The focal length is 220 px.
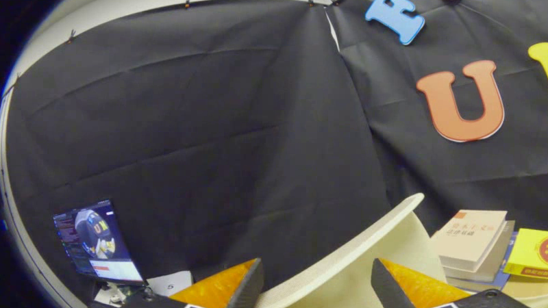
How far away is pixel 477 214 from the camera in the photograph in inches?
16.50

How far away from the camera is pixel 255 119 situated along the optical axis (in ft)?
2.681

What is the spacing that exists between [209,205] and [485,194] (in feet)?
3.323

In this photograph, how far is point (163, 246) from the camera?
740mm

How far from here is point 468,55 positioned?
465mm

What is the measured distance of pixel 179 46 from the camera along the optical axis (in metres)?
0.732

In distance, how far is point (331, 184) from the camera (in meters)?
0.834

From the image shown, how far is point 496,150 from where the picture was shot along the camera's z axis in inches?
17.58

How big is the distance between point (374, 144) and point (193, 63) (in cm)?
87.1

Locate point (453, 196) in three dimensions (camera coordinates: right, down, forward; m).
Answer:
(0.665, 0.185, 0.616)

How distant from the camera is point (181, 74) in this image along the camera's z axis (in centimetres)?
74.0

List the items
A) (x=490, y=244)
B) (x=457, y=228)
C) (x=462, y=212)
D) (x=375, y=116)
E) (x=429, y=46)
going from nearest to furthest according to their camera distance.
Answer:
(x=490, y=244) → (x=457, y=228) → (x=462, y=212) → (x=429, y=46) → (x=375, y=116)

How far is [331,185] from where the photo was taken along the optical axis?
2.731 ft

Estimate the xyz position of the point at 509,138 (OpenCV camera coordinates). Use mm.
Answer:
(738, -74, 392)

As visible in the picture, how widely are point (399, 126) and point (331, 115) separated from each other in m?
0.297

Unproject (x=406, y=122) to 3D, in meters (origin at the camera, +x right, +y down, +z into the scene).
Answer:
(0.533, -0.155, 0.779)

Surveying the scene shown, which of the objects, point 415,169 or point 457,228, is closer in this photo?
point 457,228

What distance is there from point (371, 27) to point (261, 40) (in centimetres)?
52.0

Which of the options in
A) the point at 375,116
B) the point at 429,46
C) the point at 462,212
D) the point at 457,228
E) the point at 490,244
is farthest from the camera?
the point at 375,116

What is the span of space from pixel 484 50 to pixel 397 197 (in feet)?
2.667

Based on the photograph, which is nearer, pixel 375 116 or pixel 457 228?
pixel 457 228

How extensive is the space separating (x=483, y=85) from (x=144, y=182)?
1.265 metres

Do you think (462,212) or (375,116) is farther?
(375,116)
